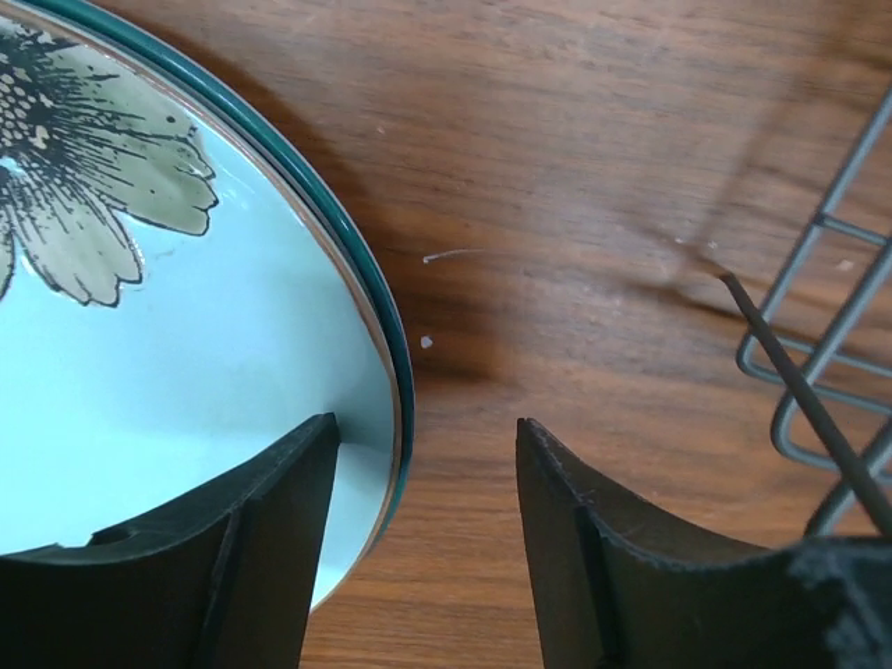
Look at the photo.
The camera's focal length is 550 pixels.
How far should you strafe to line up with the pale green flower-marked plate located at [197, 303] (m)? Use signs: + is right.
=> -0.057
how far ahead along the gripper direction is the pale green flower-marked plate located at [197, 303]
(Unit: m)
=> 0.017
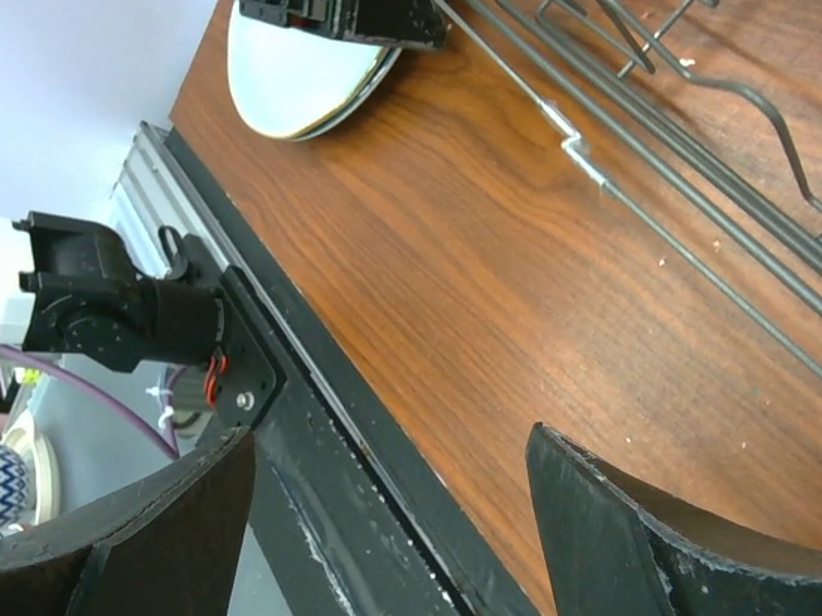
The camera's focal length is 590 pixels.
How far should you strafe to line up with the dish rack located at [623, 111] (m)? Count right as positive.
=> 0.107
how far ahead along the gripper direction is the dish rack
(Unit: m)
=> 0.182
